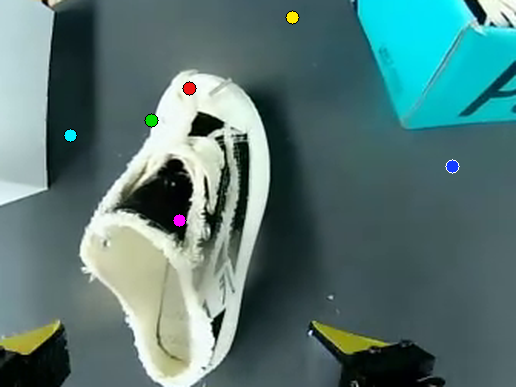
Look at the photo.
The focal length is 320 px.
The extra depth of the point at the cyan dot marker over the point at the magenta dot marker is 144 mm.
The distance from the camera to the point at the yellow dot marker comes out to 299 mm.
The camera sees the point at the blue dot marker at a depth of 254 mm.
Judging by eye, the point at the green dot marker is 310 mm from the camera.
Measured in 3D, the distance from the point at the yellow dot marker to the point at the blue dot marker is 208 mm.
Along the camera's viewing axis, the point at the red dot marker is 219 mm out.
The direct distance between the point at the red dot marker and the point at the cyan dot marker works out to 200 mm.
